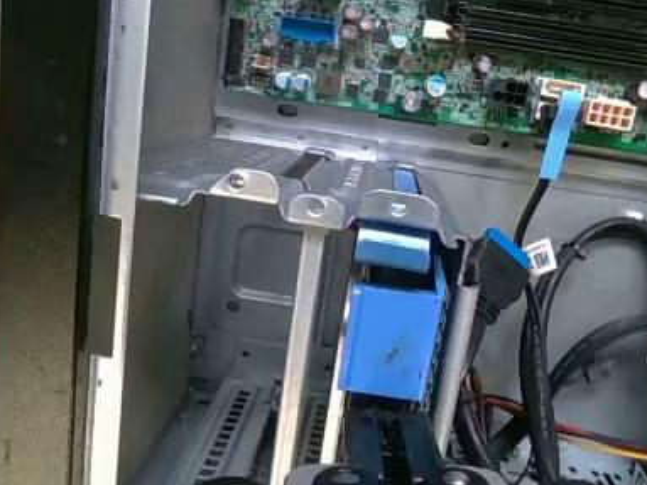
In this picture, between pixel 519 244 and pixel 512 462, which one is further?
pixel 512 462

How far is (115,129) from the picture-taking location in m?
0.140

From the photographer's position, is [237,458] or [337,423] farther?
[237,458]

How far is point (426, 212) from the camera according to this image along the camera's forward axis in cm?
15.3

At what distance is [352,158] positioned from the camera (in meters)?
0.287

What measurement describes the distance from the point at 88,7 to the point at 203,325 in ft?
0.699

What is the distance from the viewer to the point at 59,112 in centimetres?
13.4

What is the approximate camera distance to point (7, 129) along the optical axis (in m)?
0.135

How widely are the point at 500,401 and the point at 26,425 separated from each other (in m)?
0.218

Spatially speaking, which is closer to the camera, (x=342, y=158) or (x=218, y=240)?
(x=342, y=158)

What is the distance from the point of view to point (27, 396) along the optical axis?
0.150 meters

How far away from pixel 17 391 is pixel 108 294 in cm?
3.0

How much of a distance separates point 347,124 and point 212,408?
0.139 m

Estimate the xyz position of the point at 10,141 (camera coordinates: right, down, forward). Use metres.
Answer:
(-0.063, -0.020, 0.136)

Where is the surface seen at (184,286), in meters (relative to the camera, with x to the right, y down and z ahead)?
(-0.060, 0.019, 0.293)

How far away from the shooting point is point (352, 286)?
155 mm

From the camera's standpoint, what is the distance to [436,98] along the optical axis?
0.916ft

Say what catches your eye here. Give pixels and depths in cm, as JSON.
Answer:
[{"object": "disk", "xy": [392, 333], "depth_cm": 15.5}, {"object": "cage", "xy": [240, 276], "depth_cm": 32.0}]
